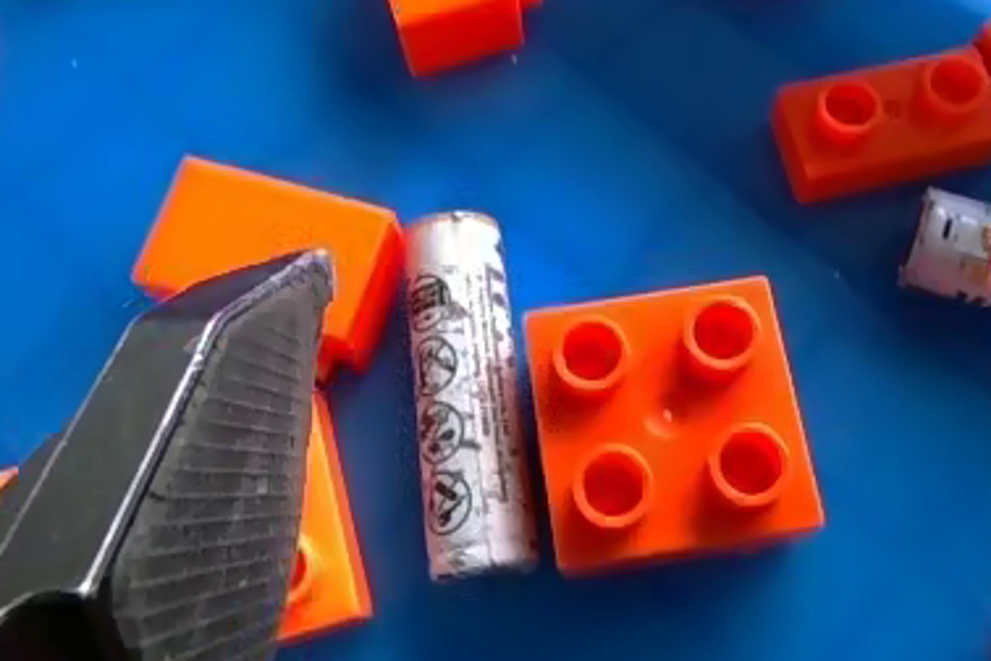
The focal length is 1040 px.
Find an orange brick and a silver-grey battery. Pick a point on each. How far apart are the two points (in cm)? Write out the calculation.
Orange brick: pixel (664, 400), depth ≈ 12.4 cm
Silver-grey battery: pixel (473, 460), depth ≈ 12.7 cm
Gap in the image plane ≈ 2.4 cm
Depth gap = 12.7 − 12.4 = 0.3 cm
Distance = √(gap in the image plane² + depth gap²) = √(2.4² + 0.3²) = 2.4 cm
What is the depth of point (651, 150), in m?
0.156
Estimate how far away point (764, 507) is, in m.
0.117
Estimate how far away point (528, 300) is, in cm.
14.8
